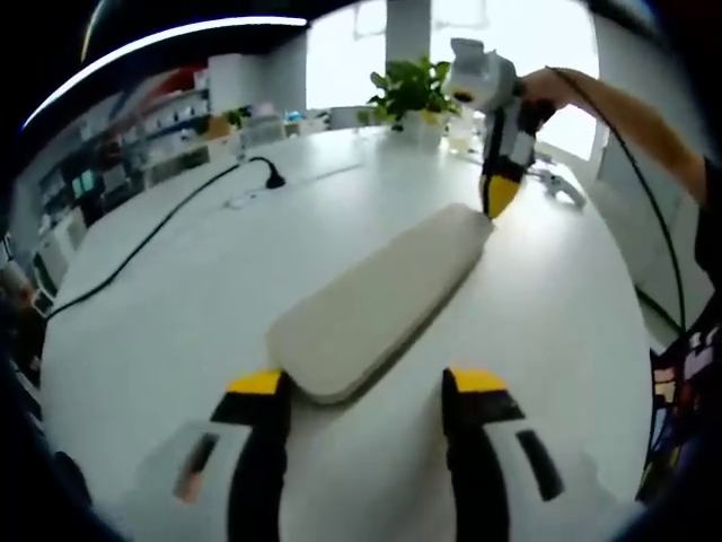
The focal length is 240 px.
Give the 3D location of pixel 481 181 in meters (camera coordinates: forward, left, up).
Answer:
(0.239, -0.131, 0.100)

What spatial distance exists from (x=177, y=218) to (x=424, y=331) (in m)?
0.409

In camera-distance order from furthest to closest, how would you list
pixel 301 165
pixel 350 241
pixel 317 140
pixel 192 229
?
pixel 317 140 > pixel 301 165 > pixel 192 229 > pixel 350 241

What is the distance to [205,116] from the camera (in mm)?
2882

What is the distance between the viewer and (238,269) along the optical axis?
199mm

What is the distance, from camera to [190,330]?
0.140 m

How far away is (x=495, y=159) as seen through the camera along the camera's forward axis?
0.217 m

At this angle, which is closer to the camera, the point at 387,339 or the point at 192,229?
the point at 387,339

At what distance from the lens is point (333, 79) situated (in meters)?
2.723

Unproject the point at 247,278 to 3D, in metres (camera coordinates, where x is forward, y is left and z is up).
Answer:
(0.189, 0.106, -0.009)

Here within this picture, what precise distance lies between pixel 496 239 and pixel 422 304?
6.81 inches

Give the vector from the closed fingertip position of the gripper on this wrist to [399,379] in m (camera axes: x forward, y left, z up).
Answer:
(0.000, -0.021, -0.014)

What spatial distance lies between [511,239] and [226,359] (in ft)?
1.024

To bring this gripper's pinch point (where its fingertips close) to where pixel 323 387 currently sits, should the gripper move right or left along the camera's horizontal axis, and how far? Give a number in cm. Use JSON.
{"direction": "left", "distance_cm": 1.7}

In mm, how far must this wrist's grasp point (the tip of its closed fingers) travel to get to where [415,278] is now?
61

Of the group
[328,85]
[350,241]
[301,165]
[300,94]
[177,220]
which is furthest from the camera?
[300,94]

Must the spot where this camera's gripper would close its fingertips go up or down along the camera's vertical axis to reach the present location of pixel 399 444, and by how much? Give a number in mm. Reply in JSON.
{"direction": "down", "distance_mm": 38}

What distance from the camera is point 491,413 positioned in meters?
0.066

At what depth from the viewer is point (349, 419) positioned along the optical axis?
105 mm

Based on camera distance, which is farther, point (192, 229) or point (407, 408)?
point (192, 229)

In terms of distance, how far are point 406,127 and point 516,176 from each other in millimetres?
738

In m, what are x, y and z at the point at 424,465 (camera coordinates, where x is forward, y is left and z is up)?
(0.084, -0.028, -0.097)

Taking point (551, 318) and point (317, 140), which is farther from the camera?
point (317, 140)

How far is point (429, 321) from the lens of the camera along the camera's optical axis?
15.9cm

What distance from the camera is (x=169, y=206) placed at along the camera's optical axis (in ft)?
1.148

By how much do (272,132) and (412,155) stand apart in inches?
87.51

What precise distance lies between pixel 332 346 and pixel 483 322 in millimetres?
113
